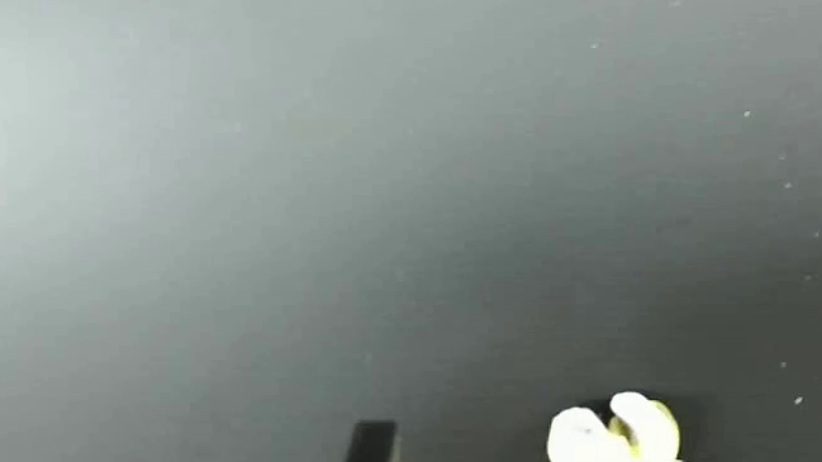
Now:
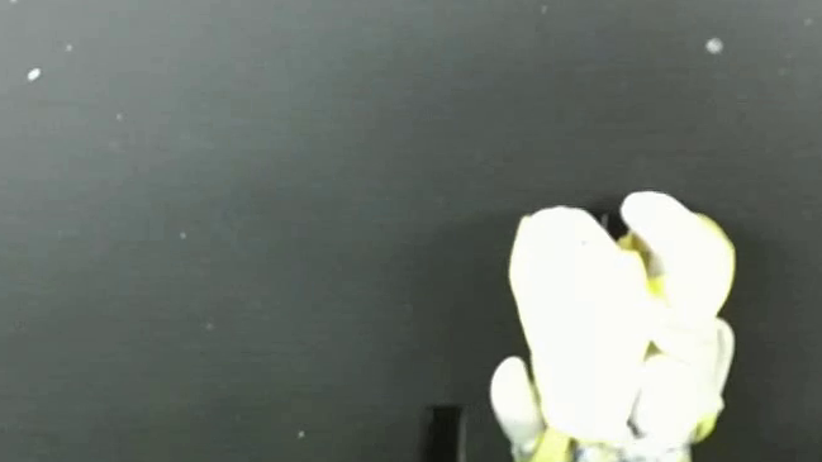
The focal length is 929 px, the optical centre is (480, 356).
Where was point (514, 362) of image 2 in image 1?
moved
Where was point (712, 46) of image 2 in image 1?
out of view
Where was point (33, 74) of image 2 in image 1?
[796, 403]
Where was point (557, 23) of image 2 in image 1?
out of view
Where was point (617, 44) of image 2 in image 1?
out of view
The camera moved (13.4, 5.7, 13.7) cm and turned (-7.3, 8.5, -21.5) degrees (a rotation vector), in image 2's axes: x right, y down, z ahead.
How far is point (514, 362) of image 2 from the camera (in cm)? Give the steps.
Match in image 1: it moved, so can't triangulate
Depth ≈ 17.0 cm
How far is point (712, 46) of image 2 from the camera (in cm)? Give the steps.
Match in image 1: out of view, so can't triangulate
Depth ≈ 16.6 cm
